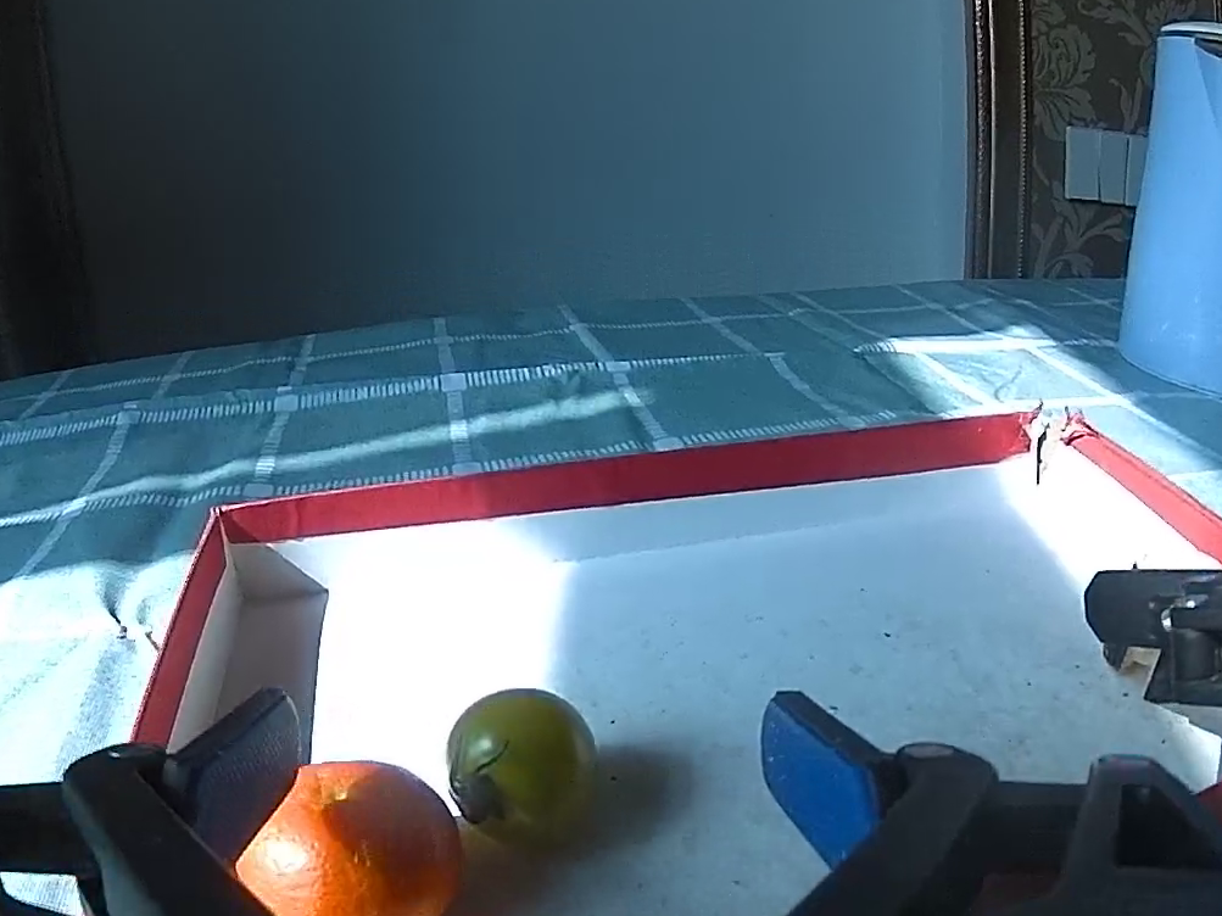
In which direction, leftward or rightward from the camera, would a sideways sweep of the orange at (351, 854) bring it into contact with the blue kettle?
Rightward.

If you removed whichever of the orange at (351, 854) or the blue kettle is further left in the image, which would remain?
The blue kettle.

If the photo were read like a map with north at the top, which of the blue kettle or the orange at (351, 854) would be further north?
The blue kettle.

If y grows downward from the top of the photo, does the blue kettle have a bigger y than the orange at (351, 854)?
No.

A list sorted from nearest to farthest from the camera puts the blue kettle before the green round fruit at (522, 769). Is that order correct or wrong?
Wrong.

